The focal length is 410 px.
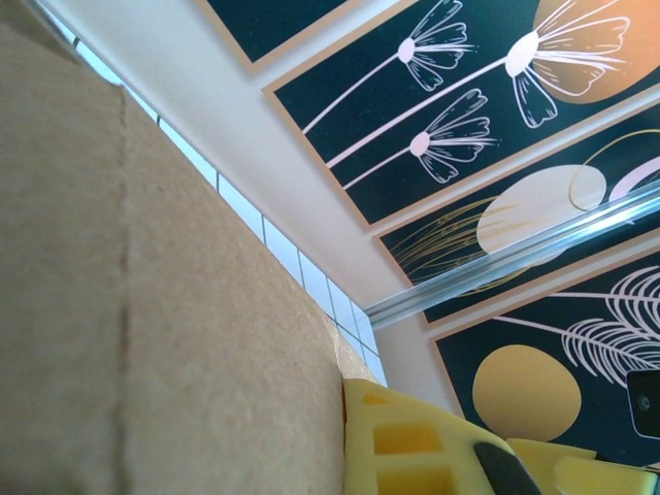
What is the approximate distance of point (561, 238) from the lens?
0.833 m

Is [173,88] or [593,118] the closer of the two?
[173,88]

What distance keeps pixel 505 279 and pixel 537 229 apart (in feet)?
0.401

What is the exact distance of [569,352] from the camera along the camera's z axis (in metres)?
0.741

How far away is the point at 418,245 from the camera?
31.45 inches

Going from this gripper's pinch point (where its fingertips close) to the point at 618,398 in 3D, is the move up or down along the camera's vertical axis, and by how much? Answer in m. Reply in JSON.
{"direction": "down", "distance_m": 0.214}

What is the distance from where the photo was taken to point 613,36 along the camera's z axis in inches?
20.98

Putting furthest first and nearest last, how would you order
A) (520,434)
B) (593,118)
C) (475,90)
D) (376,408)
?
(520,434)
(593,118)
(475,90)
(376,408)

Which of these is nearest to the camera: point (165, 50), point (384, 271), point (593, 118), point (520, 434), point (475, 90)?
point (165, 50)

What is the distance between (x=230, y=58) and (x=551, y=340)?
2.383 ft

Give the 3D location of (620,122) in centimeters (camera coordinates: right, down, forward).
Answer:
(47.0, -20.5, 65.0)

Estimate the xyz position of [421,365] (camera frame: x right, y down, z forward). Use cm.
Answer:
(19.5, 24.3, 85.4)

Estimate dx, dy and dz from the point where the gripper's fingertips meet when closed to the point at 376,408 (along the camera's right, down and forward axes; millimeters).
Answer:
(8, -5, -18)

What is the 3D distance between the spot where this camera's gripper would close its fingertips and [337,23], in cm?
46.3

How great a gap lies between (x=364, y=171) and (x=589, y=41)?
0.340 m

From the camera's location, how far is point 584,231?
818 mm

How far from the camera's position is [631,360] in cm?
69.2

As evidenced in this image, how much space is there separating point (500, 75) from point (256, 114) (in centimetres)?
33.1

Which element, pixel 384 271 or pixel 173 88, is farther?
pixel 384 271

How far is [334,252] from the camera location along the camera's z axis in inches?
29.90

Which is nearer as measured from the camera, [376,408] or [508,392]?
[376,408]

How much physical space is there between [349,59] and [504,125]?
273 millimetres

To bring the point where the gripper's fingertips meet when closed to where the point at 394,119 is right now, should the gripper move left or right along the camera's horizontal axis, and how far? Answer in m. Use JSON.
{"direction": "right", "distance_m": 0.091}

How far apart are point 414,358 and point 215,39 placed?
699 mm

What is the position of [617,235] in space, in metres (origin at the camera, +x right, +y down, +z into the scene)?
(0.576, -0.028, 0.804)

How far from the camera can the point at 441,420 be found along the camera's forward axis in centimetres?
7.1

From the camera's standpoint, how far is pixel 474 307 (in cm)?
86.5
